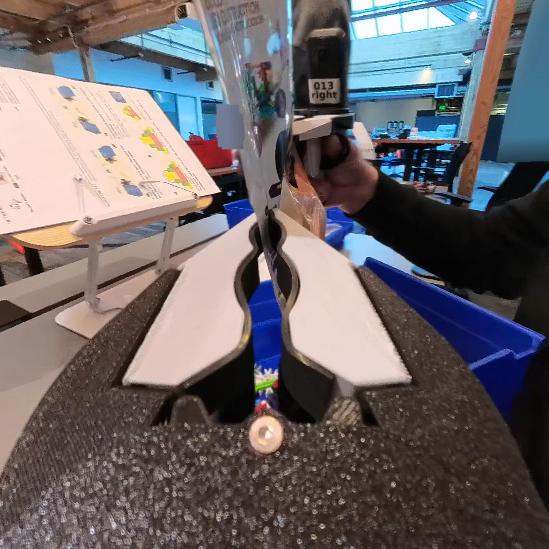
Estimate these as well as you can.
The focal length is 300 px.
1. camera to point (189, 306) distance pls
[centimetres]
8.2 centimetres
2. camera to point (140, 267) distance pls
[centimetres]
67.0 centimetres
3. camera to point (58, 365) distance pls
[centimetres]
39.6 centimetres
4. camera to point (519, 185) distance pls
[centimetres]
137.3 centimetres
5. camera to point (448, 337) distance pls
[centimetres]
31.0 centimetres
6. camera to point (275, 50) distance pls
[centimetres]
10.3 centimetres
